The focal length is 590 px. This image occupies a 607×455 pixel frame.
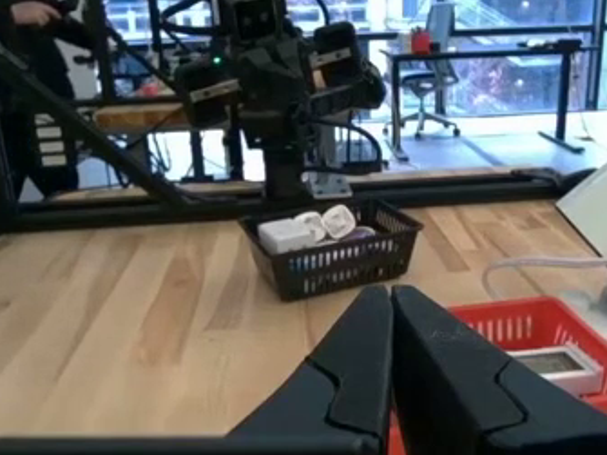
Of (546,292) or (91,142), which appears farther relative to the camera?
(91,142)

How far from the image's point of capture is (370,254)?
54.3 centimetres

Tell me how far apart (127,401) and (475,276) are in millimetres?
331

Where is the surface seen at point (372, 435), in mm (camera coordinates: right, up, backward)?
(7, -20, -56)

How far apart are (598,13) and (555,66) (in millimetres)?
436

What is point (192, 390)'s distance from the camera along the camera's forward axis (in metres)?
0.423

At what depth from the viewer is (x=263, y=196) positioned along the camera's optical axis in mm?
782

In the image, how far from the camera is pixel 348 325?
8.6 centimetres

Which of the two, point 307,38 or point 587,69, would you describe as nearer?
point 307,38

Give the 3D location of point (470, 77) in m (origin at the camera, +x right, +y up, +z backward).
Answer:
(1.120, 1.006, -3.846)

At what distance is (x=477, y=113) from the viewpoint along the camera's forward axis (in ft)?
12.863

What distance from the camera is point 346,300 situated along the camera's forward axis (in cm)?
53.3

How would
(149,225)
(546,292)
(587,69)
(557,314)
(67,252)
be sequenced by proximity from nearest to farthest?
(557,314)
(546,292)
(67,252)
(149,225)
(587,69)

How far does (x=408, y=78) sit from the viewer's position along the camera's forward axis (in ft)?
12.513

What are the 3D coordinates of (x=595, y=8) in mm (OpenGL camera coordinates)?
(1941, 1457, -3733)

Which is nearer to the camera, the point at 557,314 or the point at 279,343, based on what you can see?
the point at 557,314

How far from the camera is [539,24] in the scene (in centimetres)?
377.6

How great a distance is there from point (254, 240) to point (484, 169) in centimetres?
42.0

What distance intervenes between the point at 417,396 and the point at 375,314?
0.044ft

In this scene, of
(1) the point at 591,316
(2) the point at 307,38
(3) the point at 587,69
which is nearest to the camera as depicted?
(1) the point at 591,316

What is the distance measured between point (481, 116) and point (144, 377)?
3.842 meters

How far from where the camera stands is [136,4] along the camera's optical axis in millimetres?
3497

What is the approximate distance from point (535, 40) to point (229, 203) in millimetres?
3665
